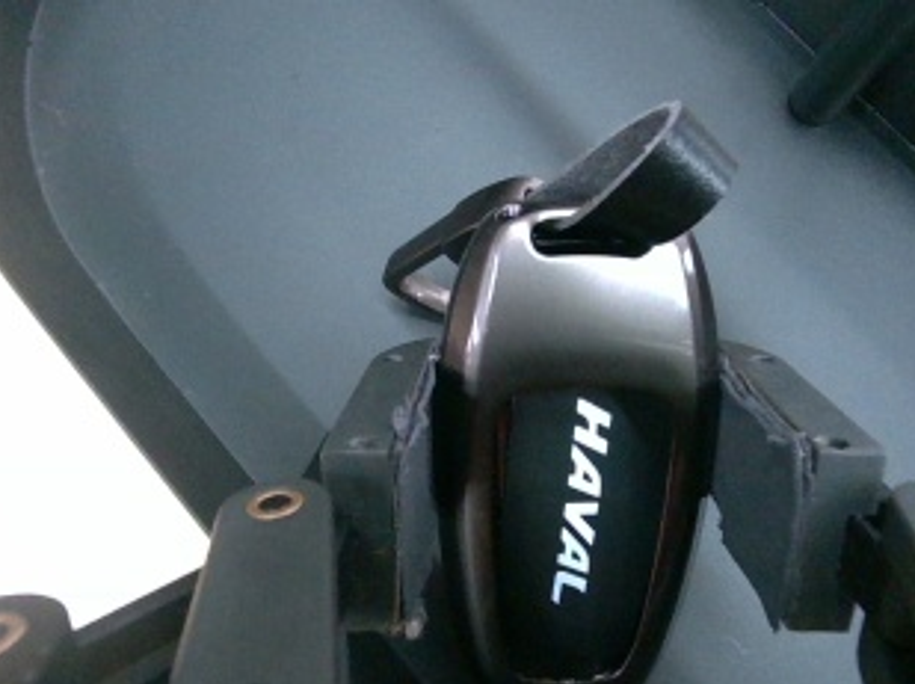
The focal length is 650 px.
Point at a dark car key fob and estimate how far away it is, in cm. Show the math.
Pixel: (575, 371)
Edge pixels: (433, 395), (714, 410)
Size in pixels = sqrt((714 - 433)**2 + (410 - 395)**2) = 281 px
Actual size ~ 3.8 cm
Distance = focal length * actual size / size in pixels = 650 * 3.8 / 281 = 8.8 cm
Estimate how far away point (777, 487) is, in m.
0.074
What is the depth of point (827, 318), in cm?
13.4
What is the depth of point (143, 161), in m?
0.138
